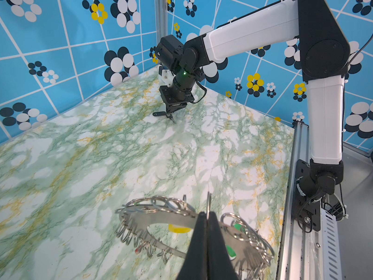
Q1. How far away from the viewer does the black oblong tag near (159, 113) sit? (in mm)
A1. About 569 millimeters

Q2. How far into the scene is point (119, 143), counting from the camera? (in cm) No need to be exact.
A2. About 49 centimeters

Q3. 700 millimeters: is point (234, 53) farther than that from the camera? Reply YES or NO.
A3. NO

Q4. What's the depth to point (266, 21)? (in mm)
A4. About 234 millimeters

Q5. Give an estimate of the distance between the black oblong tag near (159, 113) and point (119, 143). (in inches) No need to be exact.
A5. About 6 inches

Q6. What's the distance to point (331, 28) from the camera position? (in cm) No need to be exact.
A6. About 18 centimeters

